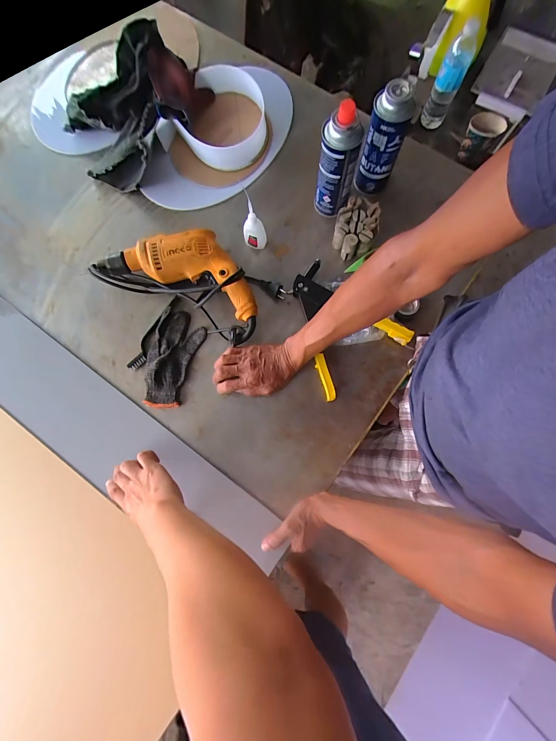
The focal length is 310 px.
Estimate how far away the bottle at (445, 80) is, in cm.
77.5
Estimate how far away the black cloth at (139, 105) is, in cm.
65.5
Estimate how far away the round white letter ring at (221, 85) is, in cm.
65.9
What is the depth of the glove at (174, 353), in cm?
58.7
